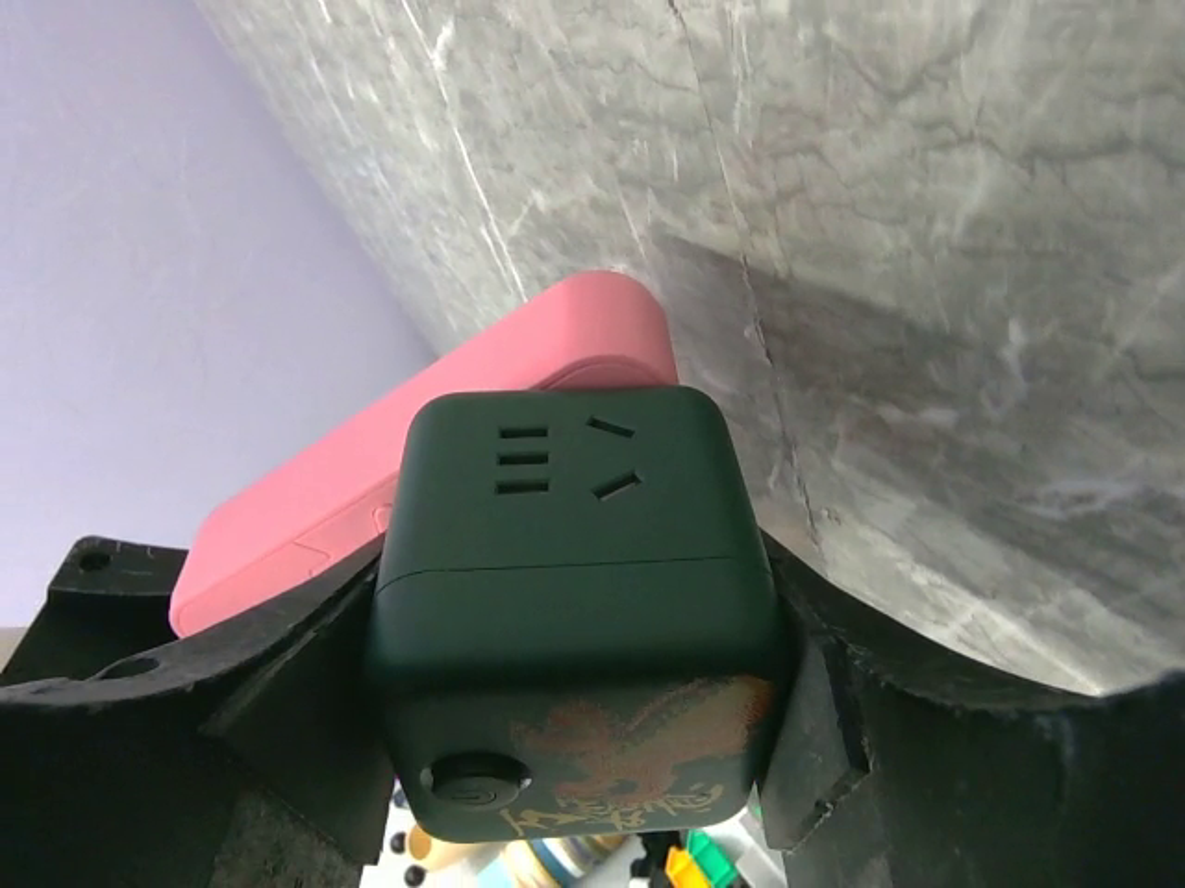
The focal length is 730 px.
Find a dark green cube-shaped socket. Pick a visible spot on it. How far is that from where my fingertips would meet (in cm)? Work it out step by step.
Where the fingertips would meet: pixel (580, 531), depth ≈ 14.9 cm
Dark green cube-shaped socket: pixel (578, 652), depth ≈ 9.3 cm
Ahead = object depth − fingertip depth = 9.3 − 14.9 = -5.6 cm
Right of the fingertips ≈ 0.2 cm
Down from the fingertips ≈ 0.8 cm
Total distance = √(ahead² + right² + down²) = √((-5.6)² + 0.2² + 0.8²) = 5.7 cm
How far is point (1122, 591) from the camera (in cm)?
10.7
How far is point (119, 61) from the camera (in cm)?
49.3
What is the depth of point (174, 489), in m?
0.649
